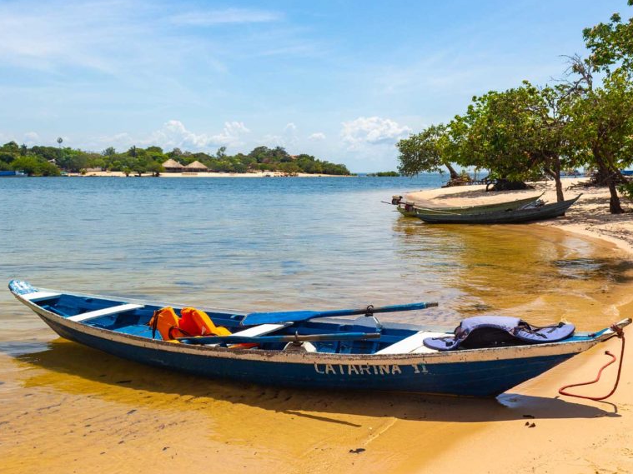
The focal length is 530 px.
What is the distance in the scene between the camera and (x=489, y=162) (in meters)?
30.3

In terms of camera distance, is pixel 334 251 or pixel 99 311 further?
pixel 334 251

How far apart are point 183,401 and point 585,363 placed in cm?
560

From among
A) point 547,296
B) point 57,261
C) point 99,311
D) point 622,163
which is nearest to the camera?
point 99,311

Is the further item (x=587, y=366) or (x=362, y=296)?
(x=362, y=296)

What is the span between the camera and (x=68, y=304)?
10.4 metres

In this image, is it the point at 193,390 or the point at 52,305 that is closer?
the point at 193,390

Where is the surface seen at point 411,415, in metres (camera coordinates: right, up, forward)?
(1.13, -2.11, 6.17)

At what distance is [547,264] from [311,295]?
25.3ft

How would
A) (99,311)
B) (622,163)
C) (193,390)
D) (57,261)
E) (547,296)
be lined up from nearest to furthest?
(193,390) → (99,311) → (547,296) → (57,261) → (622,163)

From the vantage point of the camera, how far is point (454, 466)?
4911mm

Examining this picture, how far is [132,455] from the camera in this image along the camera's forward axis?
228 inches

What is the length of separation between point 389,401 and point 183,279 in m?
9.98

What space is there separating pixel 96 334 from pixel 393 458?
17.1ft

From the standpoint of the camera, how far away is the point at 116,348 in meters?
8.33

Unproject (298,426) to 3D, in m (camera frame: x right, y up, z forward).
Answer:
(-0.21, -2.23, 6.24)

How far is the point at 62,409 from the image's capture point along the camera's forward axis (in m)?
7.12

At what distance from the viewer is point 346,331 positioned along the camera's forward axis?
25.3ft

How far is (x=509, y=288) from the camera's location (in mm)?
12901

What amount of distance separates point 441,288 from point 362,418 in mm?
7546

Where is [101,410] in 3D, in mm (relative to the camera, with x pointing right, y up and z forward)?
(-2777, -2251, 7063)

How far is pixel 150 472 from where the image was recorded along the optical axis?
5.43 meters

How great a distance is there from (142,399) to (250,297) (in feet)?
18.8
